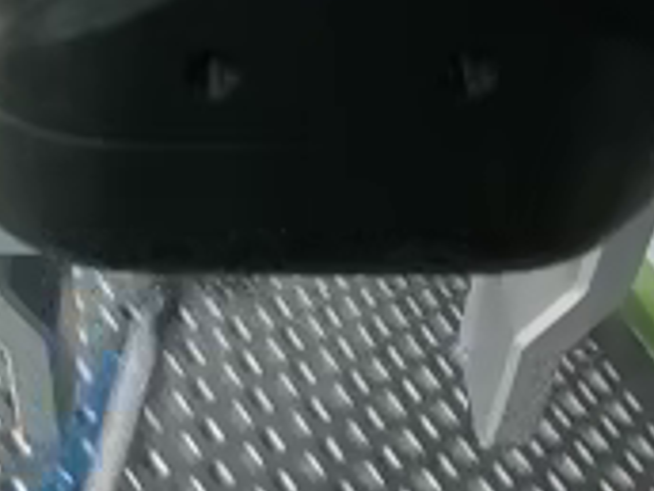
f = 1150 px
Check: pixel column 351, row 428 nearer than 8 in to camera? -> no
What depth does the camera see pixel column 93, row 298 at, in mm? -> 387 mm
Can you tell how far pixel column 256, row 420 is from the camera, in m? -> 0.36 m
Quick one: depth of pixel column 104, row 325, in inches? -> 15 in
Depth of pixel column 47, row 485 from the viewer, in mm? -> 299 mm
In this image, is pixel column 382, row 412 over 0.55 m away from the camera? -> no
